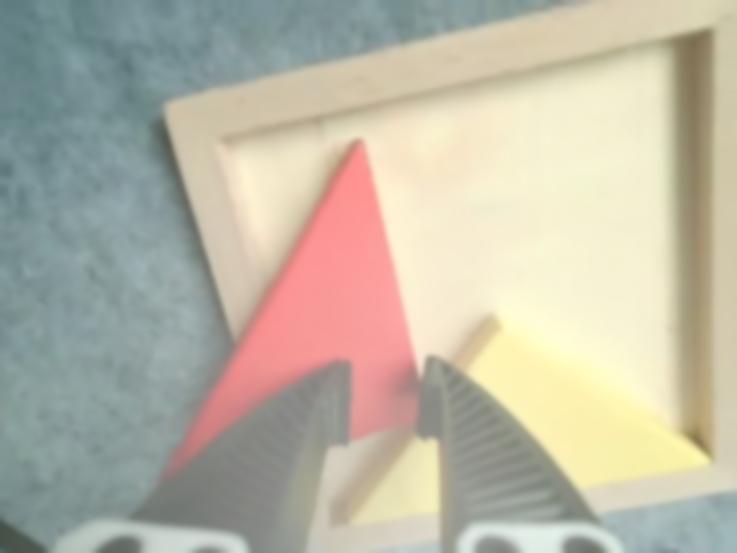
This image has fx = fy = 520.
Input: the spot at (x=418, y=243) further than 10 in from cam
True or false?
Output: false
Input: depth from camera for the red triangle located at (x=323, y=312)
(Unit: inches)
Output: 4.6
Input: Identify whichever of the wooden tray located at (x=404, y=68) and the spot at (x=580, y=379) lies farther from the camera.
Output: spot at (x=580, y=379)
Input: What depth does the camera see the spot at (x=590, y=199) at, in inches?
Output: 4.6
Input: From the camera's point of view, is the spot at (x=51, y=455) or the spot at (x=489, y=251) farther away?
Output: spot at (x=51, y=455)
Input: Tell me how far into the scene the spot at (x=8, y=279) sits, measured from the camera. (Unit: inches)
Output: 4.9
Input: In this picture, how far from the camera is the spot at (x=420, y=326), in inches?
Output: 5.0
